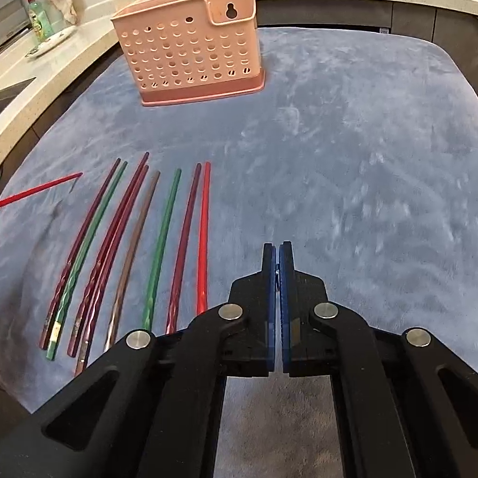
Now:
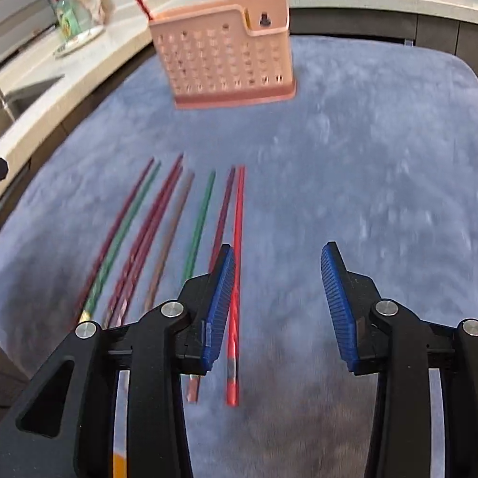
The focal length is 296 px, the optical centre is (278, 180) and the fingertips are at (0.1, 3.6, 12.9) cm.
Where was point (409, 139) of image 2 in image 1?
[384, 128]
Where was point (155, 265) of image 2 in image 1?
[121, 269]
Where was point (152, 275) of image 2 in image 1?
[119, 280]
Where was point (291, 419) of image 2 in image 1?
[267, 428]
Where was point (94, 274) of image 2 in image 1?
[63, 281]
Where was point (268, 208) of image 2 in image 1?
[235, 205]
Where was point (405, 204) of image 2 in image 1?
[381, 195]
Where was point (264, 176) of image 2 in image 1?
[231, 171]
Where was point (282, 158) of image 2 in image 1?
[250, 153]
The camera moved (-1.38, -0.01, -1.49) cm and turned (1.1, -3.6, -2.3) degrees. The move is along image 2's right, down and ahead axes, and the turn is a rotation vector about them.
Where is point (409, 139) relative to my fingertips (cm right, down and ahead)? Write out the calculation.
Same point in image 1: (384, 128)
Lens distortion: too large to triangulate
Depth by eye ≈ 32.7 cm
Right of the camera ≈ 15.7 cm
Down from the camera ≈ -4.8 cm
From the fingertips = (right, down, depth) − fingertips = (15.7, -4.8, 32.7) − (0.1, 3.6, 12.9) = (15.6, -8.4, 19.8) cm
Between the fingers? no
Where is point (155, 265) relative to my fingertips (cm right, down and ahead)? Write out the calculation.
Same point in image 1: (121, 269)
Lens distortion: too large to triangulate
Depth by eye ≈ 25.5 cm
Right of the camera ≈ -11.7 cm
Down from the camera ≈ 8.1 cm
From the fingertips = (right, down, depth) − fingertips = (-11.7, 8.1, 25.5) − (0.1, 3.6, 12.9) = (-11.8, 4.5, 12.6) cm
Between the fingers? no
